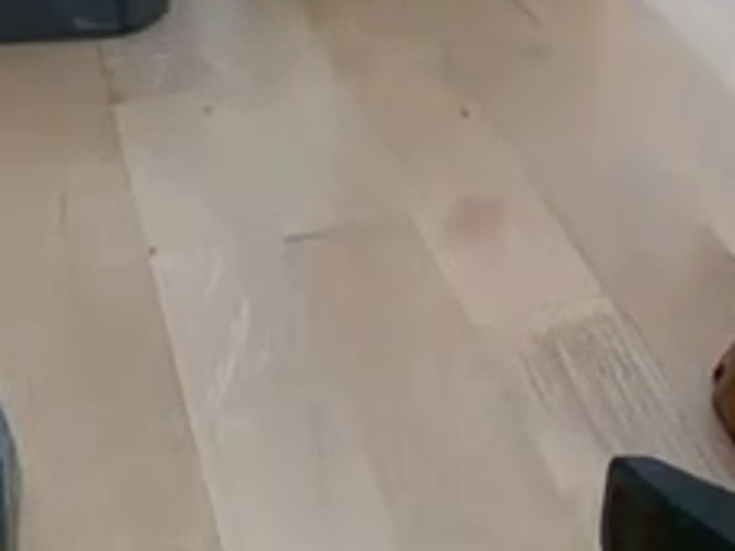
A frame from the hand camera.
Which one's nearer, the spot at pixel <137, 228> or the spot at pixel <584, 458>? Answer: The spot at pixel <584, 458>.
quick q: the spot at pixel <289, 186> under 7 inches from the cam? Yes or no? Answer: No.
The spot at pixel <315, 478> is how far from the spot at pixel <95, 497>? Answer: 2.5 inches.
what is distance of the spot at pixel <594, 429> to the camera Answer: 12.4 inches.
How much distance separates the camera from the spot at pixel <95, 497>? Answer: 11.4 inches.
